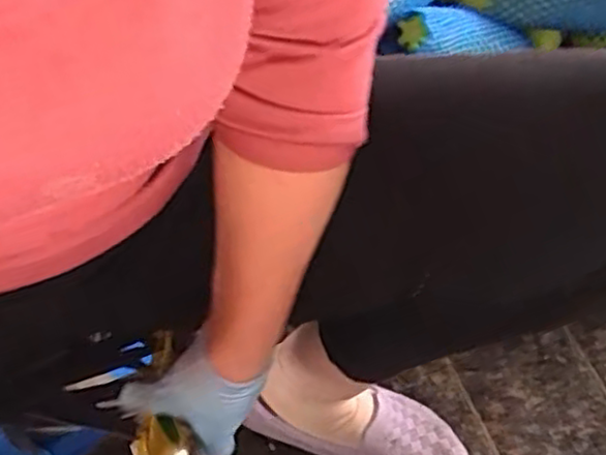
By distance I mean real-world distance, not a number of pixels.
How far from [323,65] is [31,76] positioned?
6.43 inches

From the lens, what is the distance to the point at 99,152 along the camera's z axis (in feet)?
0.828

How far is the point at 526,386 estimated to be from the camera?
0.700 meters

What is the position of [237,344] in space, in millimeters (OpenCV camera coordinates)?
(-39, 72, 429)

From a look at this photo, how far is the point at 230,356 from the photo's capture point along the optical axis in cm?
43.2

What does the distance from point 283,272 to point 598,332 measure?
450mm

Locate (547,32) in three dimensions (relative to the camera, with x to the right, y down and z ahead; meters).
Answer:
(0.247, -0.194, 0.734)

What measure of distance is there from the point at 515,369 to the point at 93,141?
0.569m

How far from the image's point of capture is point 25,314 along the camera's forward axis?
45.3 cm

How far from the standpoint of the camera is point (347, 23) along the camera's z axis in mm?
343

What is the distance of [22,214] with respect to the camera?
264 millimetres

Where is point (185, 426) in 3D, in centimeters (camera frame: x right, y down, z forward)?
(-8.4, 14.4, 50.9)

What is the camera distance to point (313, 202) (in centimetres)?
39.8

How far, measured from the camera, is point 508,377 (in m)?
0.707

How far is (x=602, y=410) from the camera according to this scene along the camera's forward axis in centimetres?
68.6
